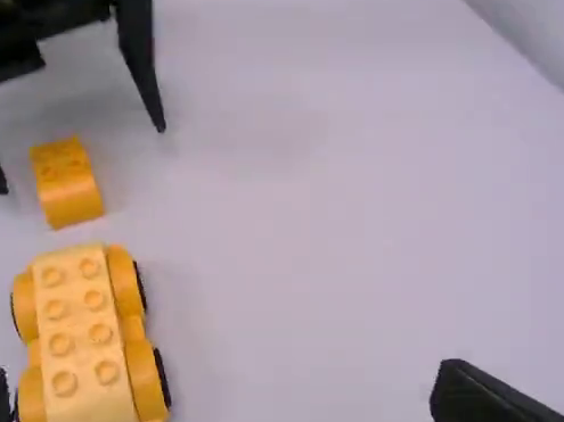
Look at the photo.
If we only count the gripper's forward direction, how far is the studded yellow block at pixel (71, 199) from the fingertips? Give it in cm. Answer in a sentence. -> The remaining forward travel before the fingers are even with the studded yellow block at pixel (71, 199) is 16.1 cm.
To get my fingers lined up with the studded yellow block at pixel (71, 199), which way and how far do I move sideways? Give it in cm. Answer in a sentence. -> The off-center distance of the studded yellow block at pixel (71, 199) from the gripper centerline is 8.5 cm left.
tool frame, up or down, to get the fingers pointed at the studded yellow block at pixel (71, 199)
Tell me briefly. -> Shift down.
